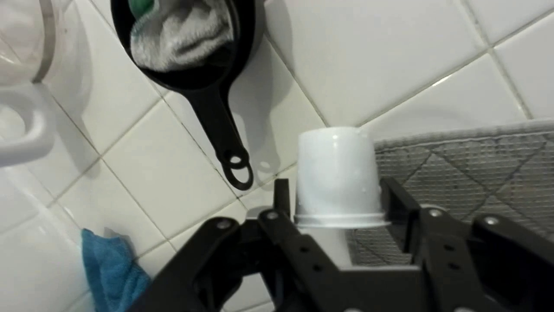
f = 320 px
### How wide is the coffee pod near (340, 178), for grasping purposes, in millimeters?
41 millimeters

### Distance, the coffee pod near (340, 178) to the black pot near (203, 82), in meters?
0.104 meters

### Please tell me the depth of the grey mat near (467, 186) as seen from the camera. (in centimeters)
21.9 centimeters

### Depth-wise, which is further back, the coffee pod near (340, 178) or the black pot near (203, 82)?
The black pot

